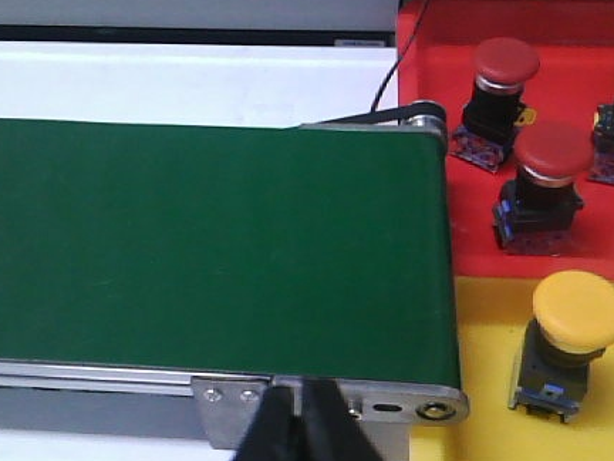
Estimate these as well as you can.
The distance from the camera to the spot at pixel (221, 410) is 30.6 centimetres.
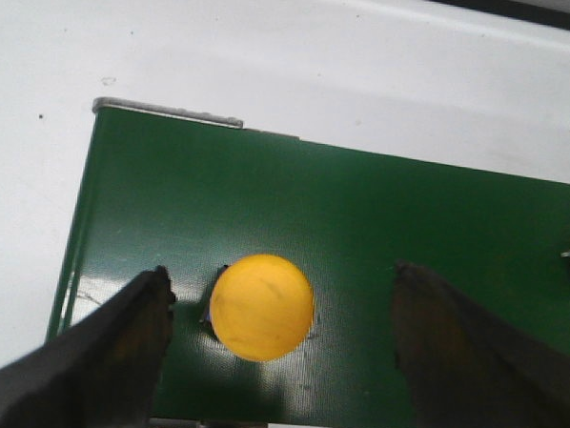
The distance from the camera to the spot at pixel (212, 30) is 33.6 centimetres.
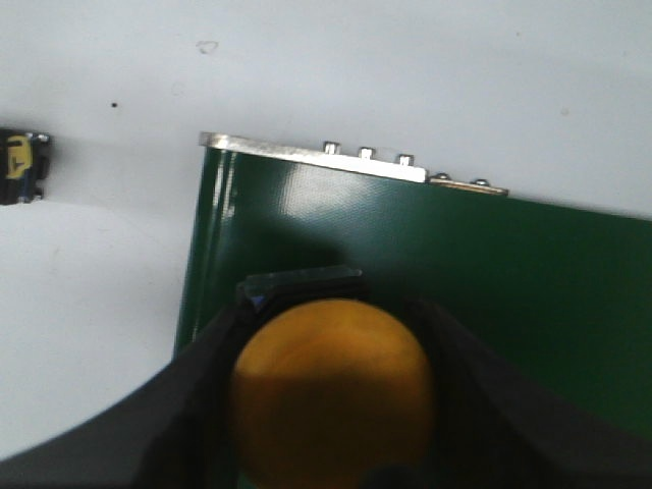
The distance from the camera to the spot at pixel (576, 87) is 25.7 centimetres.
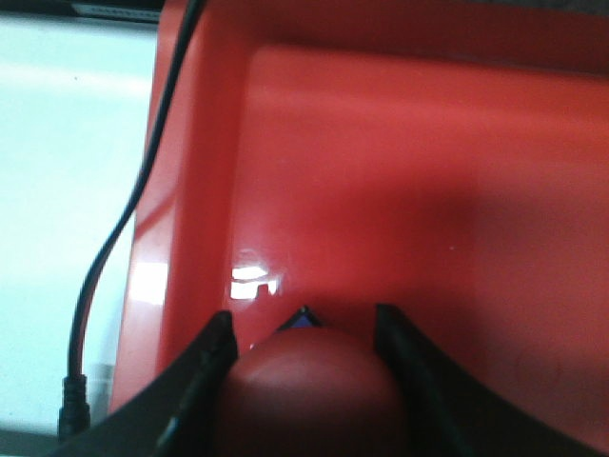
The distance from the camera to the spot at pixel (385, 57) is 17.1 centimetres.
